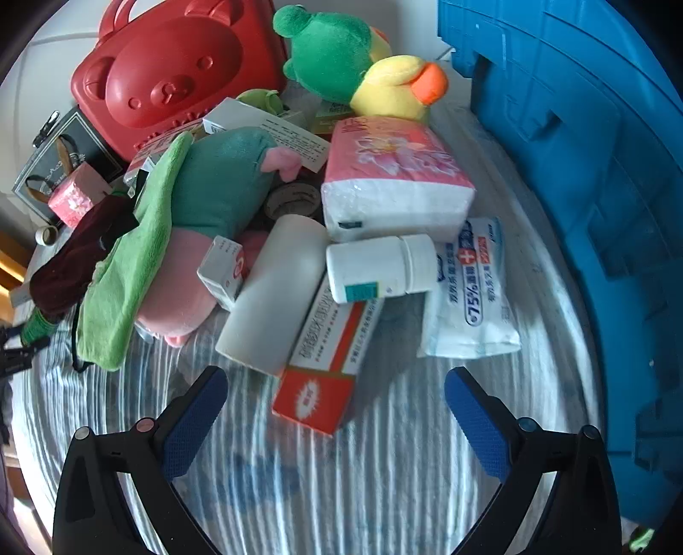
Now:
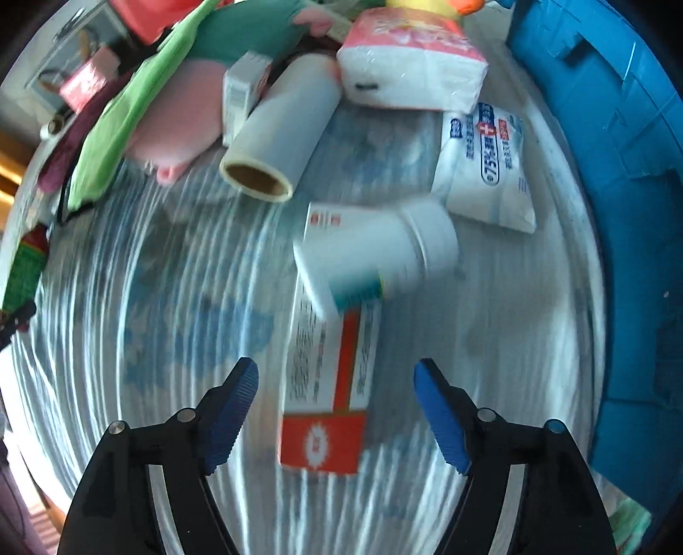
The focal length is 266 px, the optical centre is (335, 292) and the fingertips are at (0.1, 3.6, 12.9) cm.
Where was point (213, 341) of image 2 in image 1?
[250, 487]
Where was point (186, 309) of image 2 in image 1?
[221, 463]
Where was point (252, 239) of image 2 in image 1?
[268, 406]
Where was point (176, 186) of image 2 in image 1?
[186, 349]
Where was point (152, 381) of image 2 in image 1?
[200, 514]
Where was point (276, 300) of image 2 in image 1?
[298, 456]
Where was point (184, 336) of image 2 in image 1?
[224, 483]
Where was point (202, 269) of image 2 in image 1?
[228, 432]
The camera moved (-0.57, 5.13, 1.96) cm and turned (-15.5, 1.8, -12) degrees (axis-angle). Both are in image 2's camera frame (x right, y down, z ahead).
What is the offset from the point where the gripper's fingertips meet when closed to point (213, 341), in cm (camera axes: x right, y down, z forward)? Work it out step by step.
Match in image 1: (250, 487)
Lens distortion: too large to triangulate
Estimated depth ≈ 15.6 cm
Right of the camera ≈ -7.9 cm
Down from the camera ≈ 3.2 cm
From the fingertips = (right, down, depth) - fingertips = (-7.9, 3.2, 15.6) - (0.1, 3.6, 12.9) = (-8.0, -0.4, 2.7) cm
If I closed now, would that point be between the fingertips? no
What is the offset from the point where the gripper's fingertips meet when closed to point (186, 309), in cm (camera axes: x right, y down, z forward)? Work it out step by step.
Match in image 1: (221, 463)
Lens distortion: too large to triangulate
Estimated depth ≈ 16.1 cm
Right of the camera ≈ -10.2 cm
Down from the camera ≈ 1.2 cm
From the fingertips = (right, down, depth) - fingertips = (-10.2, 1.2, 16.1) - (0.1, 3.6, 12.9) = (-10.3, -2.4, 3.2) cm
If I closed now, would that point be between the fingertips? no
